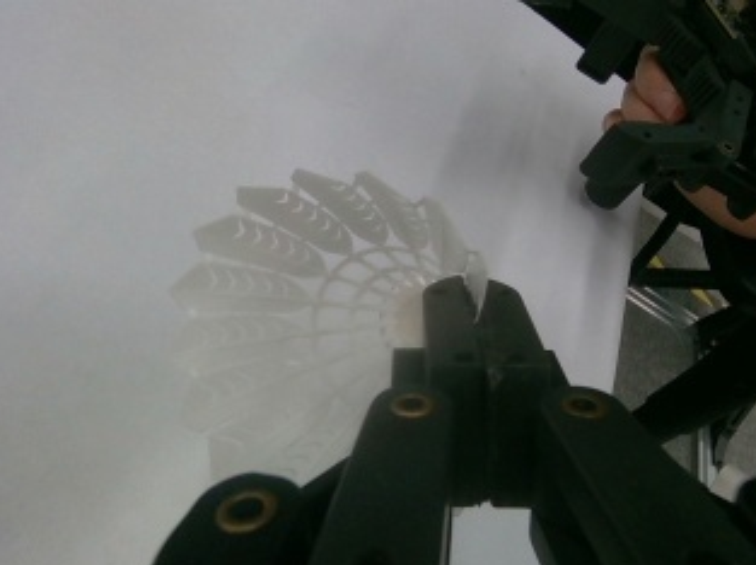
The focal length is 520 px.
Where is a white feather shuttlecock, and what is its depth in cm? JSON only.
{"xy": [300, 295], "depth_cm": 16.5}
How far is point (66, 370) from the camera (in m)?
0.16
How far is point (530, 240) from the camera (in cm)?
27.6
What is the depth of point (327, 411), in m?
0.17
